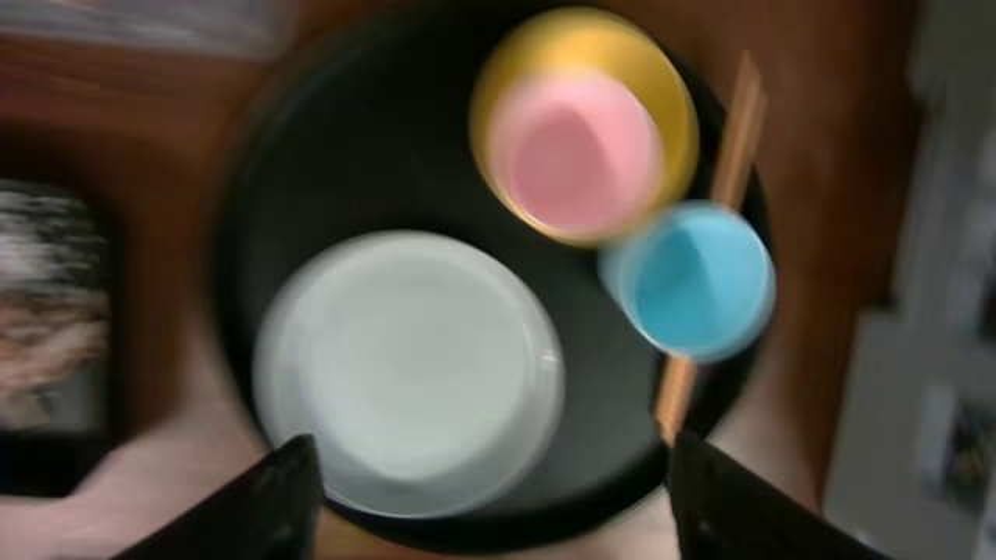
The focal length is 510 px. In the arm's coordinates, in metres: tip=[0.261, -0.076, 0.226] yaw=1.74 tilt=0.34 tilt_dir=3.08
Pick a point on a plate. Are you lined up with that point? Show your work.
Plate: pixel (408, 371)
Spot straight below the gripper: (469, 286)
Gap right in the picture: about -0.040 m
Gap up in the picture: about -0.058 m
Picture right, in the arm's axes = (cos(yaw), sin(yaw)) = (cos(1.74), sin(1.74)) = (-0.168, 0.986)
Picture up, in the arm's axes = (-sin(yaw), cos(yaw)) = (-0.986, -0.168)
Move = gap right * picture right + gap up * picture up = -0.040 * (-0.168, 0.986) + (-0.058) * (-0.986, -0.168) = (0.064, -0.030) m
New position = tip + move = (0.261, -0.076) + (0.064, -0.030) = (0.325, -0.106) m
Length of the move = sqrt(0.064^2 + (-0.030)^2) = 0.071 m
Lined up (within 0.02 m)? 0.071 >= 0.02, so no
